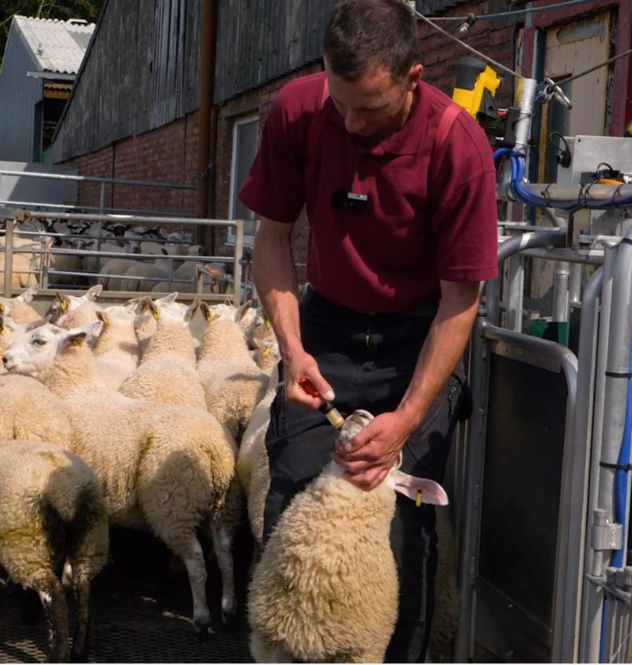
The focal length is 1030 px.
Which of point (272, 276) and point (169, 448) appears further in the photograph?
point (169, 448)

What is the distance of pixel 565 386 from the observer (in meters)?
3.07

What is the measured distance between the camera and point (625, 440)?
274 centimetres

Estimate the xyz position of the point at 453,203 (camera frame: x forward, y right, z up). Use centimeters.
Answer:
(289, 39, 36)

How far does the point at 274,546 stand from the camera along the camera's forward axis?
303cm

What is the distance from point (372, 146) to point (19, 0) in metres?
53.1

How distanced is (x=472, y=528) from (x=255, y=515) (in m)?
1.12

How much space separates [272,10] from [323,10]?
2.05 meters

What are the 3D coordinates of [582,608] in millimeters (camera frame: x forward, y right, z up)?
(2865, 740, -767)

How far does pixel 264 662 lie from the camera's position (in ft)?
9.91

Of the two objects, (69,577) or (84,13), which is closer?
(69,577)

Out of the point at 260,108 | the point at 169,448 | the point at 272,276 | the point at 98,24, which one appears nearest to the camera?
the point at 272,276

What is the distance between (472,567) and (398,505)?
62 centimetres

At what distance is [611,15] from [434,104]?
169 inches

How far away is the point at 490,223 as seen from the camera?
9.52 feet

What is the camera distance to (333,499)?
9.64 feet

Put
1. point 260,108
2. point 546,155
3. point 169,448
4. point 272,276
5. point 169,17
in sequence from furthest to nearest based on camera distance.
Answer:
point 169,17, point 260,108, point 546,155, point 169,448, point 272,276

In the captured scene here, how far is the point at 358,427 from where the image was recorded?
2.89m

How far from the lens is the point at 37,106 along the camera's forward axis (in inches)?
1433

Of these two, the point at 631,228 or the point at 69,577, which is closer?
the point at 631,228

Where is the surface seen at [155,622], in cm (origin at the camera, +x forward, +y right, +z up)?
(482, -75, -135)

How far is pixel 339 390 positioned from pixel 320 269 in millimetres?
378

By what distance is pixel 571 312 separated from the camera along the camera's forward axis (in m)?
4.12
